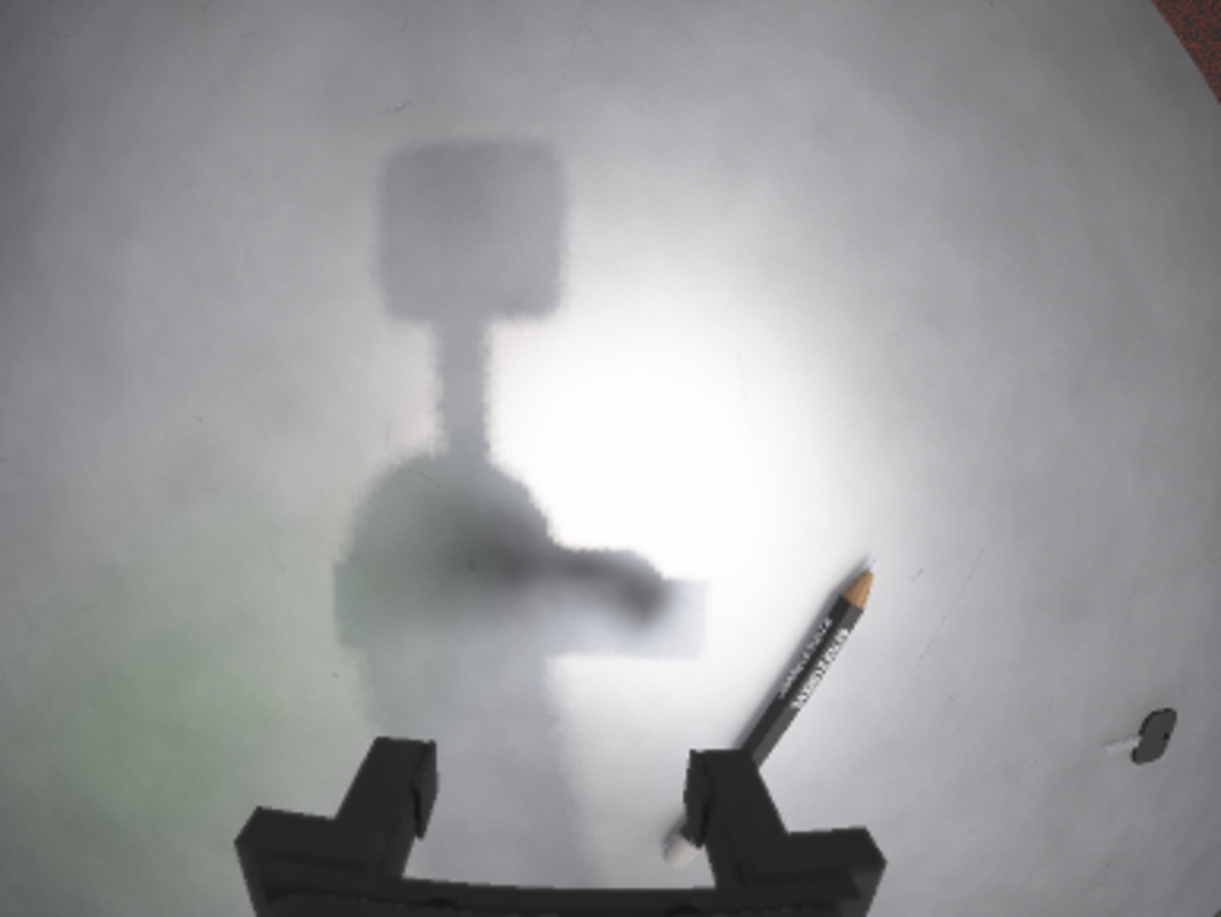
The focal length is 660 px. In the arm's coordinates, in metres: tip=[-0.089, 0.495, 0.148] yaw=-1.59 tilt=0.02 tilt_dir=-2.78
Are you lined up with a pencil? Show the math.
Pencil: pixel (792, 694)
Spot straight below the gripper: (562, 659)
Error right in the picture ≈ 0.071 m
Error up in the picture ≈ -0.007 m
Picture right, in the arm's axes = (cos(yaw), sin(yaw)) = (cos(-1.59), sin(-1.59)) = (-0.019, -1.000)
Picture up, in the arm's axes = (-sin(yaw), cos(yaw)) = (1.000, -0.019)
Move = error right * picture right + error up * picture up = 0.071 * (-0.019, -1.000) + (-0.007) * (1.000, -0.019) = (-0.008, -0.071) m
New position = tip + move = (-0.089, 0.495) + (-0.008, -0.071) = (-0.097, 0.424) m
Distance to move = sqrt((-0.008)^2 + (-0.071)^2) = 0.071 m
Lined up (within 0.02 m)? 0.071 >= 0.02, so no
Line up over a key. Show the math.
Key: pixel (1146, 738)
Spot straight below the gripper: (562, 659)
Error right in the picture ≈ 0.268 m
Error up in the picture ≈ -0.044 m
Picture right, in the arm's axes = (cos(yaw), sin(yaw)) = (cos(-1.59), sin(-1.59)) = (-0.019, -1.000)
Picture up, in the arm's axes = (-sin(yaw), cos(yaw)) = (1.000, -0.019)
Move = error right * picture right + error up * picture up = 0.268 * (-0.019, -1.000) + (-0.044) * (1.000, -0.019) = (-0.049, -0.267) m
New position = tip + move = (-0.089, 0.495) + (-0.049, -0.267) = (-0.138, 0.228) m
Distance to move = sqrt((-0.049)^2 + (-0.267)^2) = 0.271 m
Lined up to begin with (within 0.02 m)? 0.271 >= 0.02, so no
